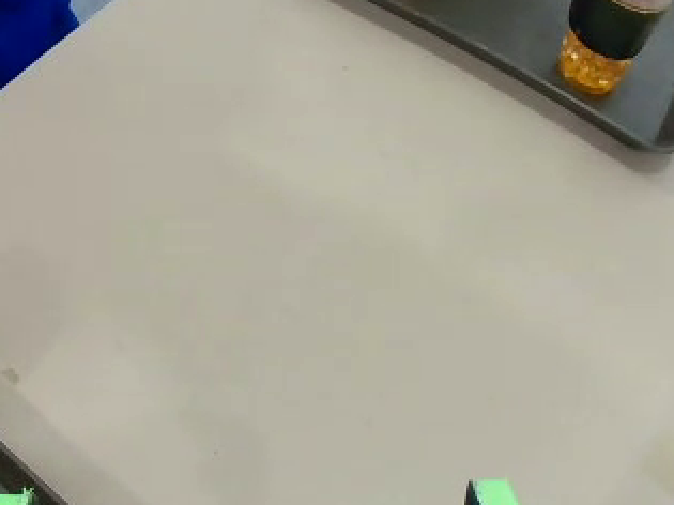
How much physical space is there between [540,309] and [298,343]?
0.17 m

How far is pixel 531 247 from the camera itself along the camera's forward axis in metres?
0.56

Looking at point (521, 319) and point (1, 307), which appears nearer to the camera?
point (1, 307)

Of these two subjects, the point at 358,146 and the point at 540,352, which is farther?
the point at 358,146

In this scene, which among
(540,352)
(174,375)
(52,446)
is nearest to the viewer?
(52,446)

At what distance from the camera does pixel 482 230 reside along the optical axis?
22.04 inches

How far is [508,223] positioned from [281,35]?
24.4 centimetres

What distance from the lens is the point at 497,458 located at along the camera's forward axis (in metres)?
0.48

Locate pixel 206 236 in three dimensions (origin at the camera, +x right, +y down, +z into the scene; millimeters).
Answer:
(-90, -11, 530)

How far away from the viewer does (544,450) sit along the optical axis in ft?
1.59

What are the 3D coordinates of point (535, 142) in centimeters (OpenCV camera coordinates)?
(16.1, -8.7, 60.7)

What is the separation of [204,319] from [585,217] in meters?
0.30

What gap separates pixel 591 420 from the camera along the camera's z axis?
1.636ft

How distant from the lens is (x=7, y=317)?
18.92 inches

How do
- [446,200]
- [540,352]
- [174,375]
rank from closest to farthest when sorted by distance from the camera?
[174,375], [540,352], [446,200]

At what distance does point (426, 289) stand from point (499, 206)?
0.09m

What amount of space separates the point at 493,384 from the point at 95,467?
0.854ft

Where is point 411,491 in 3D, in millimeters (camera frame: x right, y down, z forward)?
(49, 145, 462)

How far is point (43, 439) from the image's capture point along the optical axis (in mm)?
445

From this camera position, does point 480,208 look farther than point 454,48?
No

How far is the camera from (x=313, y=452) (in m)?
0.47

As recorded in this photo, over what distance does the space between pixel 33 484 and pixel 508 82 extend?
47.8 cm

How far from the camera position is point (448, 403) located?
492mm
